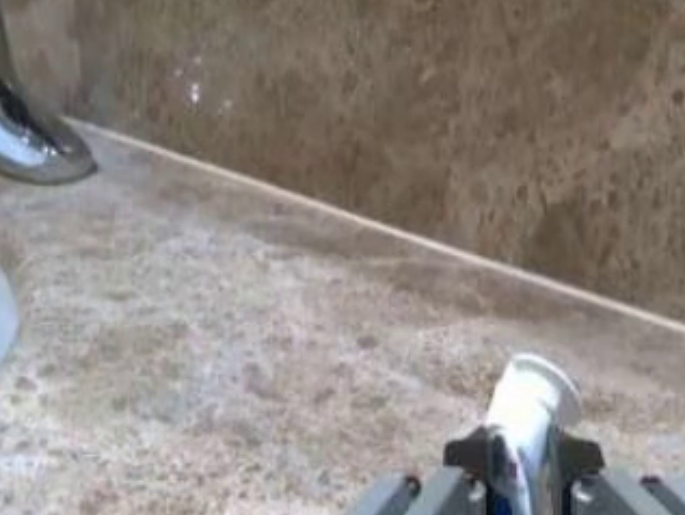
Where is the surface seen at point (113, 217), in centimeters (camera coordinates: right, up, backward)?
(-12.6, 1.7, -42.9)

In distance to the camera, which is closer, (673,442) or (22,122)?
(673,442)

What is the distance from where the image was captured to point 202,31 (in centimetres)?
46.8

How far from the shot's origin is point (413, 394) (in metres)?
0.29

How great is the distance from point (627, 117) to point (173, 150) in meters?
0.31

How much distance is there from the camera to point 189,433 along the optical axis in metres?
0.28

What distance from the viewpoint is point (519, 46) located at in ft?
1.12

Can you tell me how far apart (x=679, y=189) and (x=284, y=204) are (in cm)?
23.3

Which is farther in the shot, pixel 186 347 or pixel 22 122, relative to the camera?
pixel 22 122

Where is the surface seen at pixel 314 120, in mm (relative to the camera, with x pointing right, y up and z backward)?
(-15, 62, -429)

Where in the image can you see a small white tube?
(532, 403)

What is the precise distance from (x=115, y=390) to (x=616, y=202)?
0.754 ft

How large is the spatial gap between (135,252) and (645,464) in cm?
27.1

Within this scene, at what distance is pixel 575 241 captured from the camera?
0.34 m

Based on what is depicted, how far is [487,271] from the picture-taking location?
0.37 m

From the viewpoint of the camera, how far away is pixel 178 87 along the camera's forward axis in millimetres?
491

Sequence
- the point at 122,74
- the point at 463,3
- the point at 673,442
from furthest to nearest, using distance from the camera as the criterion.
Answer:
the point at 122,74 > the point at 463,3 > the point at 673,442

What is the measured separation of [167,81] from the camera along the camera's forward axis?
0.50 meters
